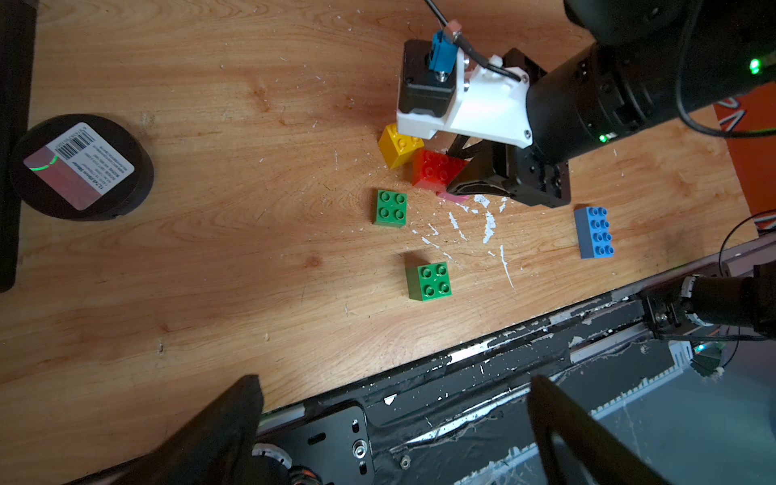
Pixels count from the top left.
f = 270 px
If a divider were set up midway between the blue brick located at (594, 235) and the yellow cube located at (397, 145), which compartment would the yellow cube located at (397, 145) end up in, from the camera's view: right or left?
left
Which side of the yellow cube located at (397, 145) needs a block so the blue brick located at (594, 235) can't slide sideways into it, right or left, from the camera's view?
right
